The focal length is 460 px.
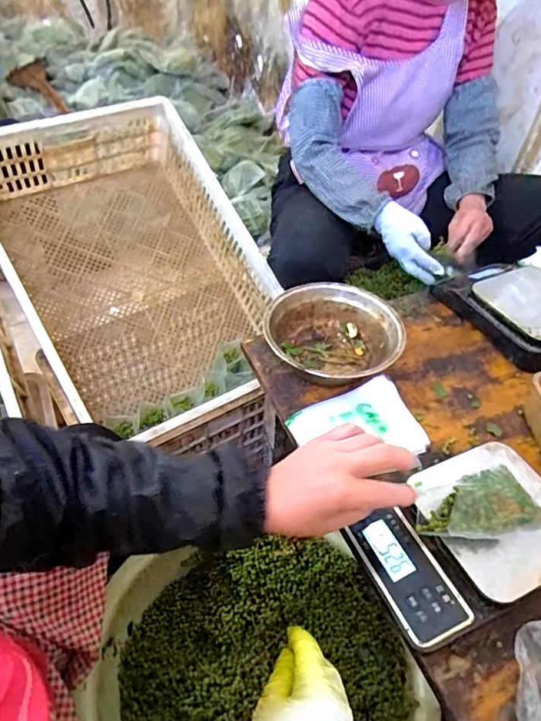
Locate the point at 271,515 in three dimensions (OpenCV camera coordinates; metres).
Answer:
(0.001, 0.131, 0.370)

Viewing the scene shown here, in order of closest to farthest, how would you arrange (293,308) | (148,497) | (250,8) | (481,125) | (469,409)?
1. (148,497)
2. (469,409)
3. (293,308)
4. (481,125)
5. (250,8)

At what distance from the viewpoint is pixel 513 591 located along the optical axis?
39.7 cm

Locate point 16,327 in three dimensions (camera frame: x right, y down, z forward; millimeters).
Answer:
(-760, -94, 1352)

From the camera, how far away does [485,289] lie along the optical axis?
73.3 centimetres

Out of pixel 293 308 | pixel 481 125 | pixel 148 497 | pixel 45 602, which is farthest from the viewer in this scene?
pixel 481 125

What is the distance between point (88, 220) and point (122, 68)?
4.800 feet

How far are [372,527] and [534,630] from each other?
0.16m

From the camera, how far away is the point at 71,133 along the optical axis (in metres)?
0.94

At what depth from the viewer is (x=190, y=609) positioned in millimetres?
556

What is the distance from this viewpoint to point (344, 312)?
2.349ft

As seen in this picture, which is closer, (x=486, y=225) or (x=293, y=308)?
(x=293, y=308)

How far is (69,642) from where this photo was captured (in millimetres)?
434

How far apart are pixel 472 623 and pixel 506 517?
0.330ft

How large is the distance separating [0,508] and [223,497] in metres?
0.16

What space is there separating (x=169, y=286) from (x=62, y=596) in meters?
0.71

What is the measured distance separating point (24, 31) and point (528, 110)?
2180mm

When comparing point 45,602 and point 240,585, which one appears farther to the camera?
point 240,585

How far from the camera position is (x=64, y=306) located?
3.063 ft

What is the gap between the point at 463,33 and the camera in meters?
0.97

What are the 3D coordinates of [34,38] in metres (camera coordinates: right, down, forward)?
(-1.058, -1.416, 2.185)

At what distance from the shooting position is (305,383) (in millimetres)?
645

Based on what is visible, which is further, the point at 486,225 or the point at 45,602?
the point at 486,225
